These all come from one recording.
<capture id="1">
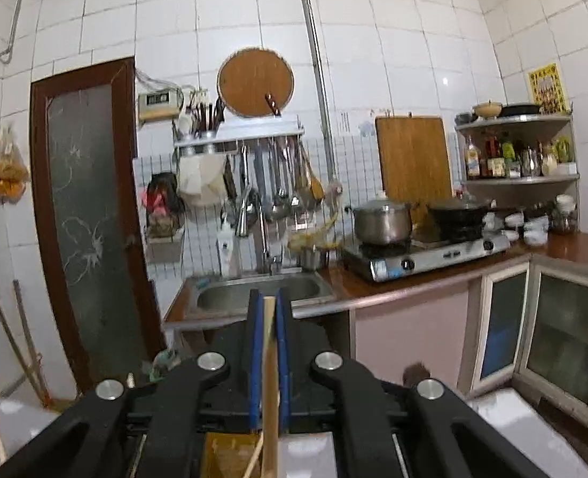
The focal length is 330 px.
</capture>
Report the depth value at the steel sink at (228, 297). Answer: Maybe 4.0 feet.
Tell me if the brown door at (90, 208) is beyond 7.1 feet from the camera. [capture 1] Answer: no
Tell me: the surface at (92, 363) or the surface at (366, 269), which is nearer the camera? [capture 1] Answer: The surface at (366, 269) is closer to the camera.
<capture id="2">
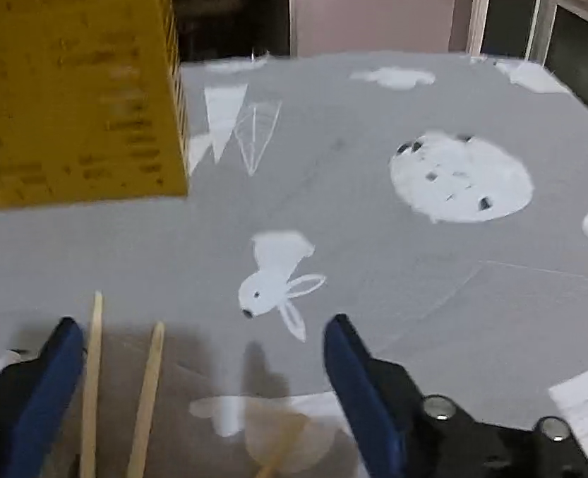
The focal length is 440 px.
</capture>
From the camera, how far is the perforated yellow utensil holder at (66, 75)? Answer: Depth: 0.6 feet.
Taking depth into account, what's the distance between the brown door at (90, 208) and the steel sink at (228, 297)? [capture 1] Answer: It comes to 2.9 feet.
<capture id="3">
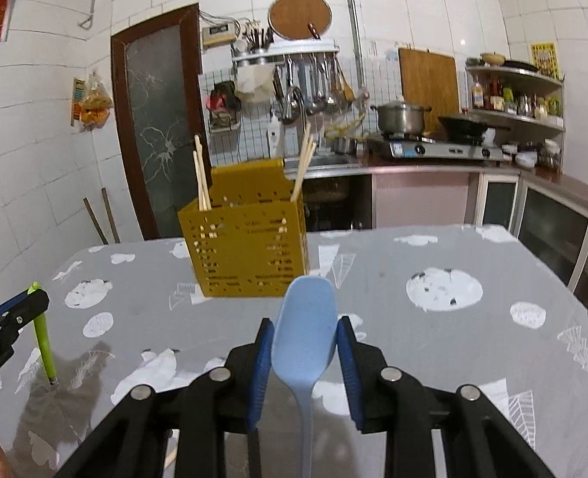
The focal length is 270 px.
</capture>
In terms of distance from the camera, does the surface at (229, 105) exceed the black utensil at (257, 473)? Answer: yes
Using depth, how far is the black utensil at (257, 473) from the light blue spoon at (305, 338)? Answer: Just about 0.5 feet.
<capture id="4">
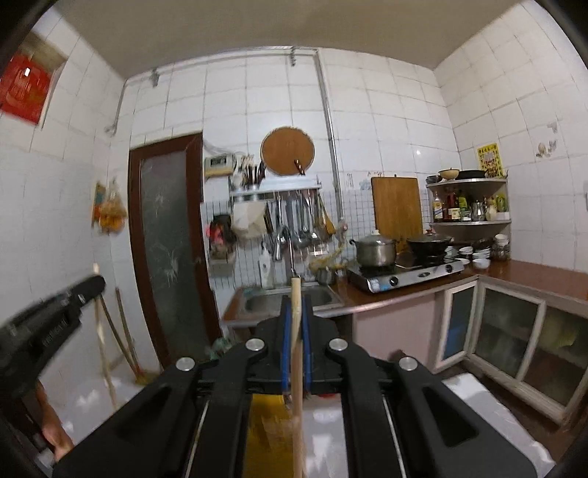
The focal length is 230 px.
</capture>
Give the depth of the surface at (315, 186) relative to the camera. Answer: Estimated at 4.7 feet.
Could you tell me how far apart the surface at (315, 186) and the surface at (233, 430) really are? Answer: I get 4.8 feet.
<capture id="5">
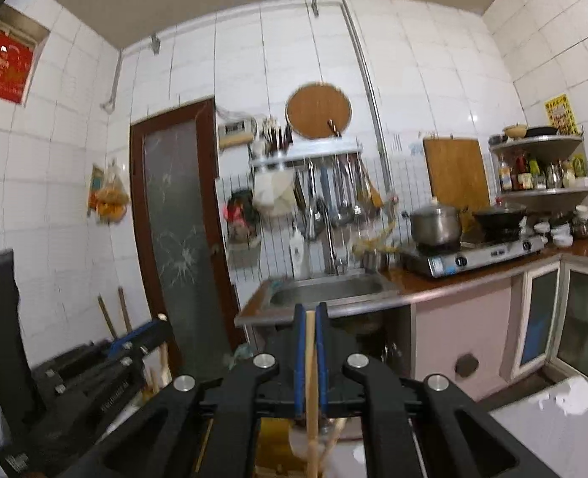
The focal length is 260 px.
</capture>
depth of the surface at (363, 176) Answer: It's roughly 4.3 feet from the lens.
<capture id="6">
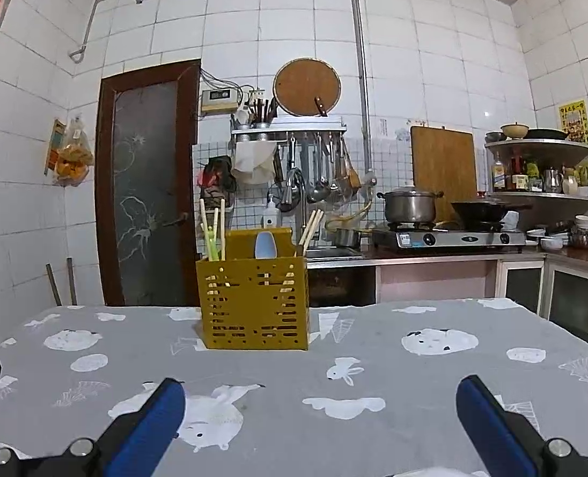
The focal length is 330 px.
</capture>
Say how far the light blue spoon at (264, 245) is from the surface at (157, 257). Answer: approx 4.8 feet
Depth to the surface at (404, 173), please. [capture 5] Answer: 4.4 feet from the camera.
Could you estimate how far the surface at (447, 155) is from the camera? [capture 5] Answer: Looks like 4.3 feet.
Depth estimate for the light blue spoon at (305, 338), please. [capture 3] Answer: The depth is 0.4 feet.
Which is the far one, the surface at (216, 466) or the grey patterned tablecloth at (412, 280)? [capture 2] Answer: The more distant is the grey patterned tablecloth at (412, 280).
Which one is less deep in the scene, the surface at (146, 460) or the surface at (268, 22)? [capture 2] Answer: Should be the surface at (146, 460).
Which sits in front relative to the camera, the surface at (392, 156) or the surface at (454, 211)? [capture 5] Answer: It looks like the surface at (454, 211) is nearer.
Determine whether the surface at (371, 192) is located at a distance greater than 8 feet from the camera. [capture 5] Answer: no
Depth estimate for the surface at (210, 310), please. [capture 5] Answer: It's about 4.9 feet away.
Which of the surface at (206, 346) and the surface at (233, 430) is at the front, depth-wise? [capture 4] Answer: The surface at (233, 430), I think.
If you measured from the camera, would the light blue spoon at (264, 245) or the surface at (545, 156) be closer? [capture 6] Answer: The light blue spoon at (264, 245) is the nearer one.
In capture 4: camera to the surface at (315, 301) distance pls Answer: About 3.7 feet from the camera.
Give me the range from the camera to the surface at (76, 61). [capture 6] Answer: Approximately 5.3 feet.
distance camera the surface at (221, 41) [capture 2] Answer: Maybe 3.7 feet.
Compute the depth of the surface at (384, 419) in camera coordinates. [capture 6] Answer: It's roughly 0.8 feet from the lens.
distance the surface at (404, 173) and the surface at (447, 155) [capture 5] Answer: ~1.1 feet
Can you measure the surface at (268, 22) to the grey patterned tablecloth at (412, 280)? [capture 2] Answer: 3.3 feet or so.
